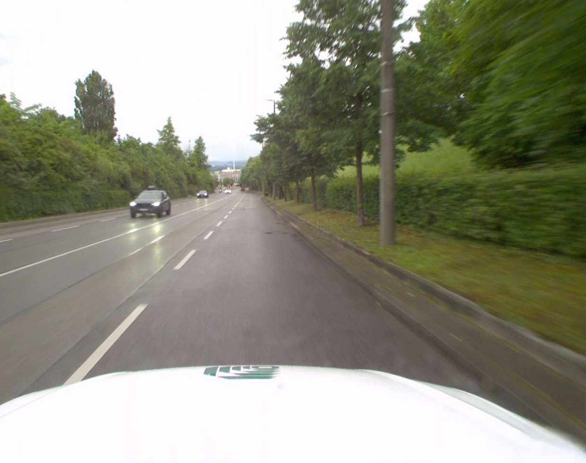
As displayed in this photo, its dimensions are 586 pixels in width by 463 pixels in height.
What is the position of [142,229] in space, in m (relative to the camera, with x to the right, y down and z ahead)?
(-6.39, -0.08, 18.71)

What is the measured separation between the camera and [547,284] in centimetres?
549

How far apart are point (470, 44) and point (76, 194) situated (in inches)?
1208

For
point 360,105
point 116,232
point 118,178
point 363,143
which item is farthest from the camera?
point 118,178

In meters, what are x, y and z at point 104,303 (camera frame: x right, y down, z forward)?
(-2.69, 1.00, 6.33)

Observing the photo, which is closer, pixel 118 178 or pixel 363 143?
pixel 363 143

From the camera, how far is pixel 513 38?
12.8 ft

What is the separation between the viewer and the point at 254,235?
16.7 metres

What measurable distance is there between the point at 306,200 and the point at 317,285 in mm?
24922

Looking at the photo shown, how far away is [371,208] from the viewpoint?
1493cm

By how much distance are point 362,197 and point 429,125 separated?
14.1 feet

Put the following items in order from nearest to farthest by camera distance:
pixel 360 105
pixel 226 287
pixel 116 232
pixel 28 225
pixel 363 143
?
pixel 226 287 < pixel 363 143 < pixel 360 105 < pixel 116 232 < pixel 28 225

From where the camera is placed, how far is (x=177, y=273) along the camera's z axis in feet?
28.3

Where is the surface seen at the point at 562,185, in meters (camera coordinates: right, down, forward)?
(3.17, -0.57, 5.97)

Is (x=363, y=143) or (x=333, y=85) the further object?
(x=363, y=143)

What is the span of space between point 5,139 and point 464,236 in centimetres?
2289

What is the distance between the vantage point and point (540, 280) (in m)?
5.65

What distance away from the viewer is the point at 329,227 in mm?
14707

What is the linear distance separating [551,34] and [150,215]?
26170 millimetres

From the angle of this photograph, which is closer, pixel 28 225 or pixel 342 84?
pixel 342 84

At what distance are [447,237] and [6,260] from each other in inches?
379

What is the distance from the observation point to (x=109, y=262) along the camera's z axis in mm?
10081

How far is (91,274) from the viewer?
8.50 meters
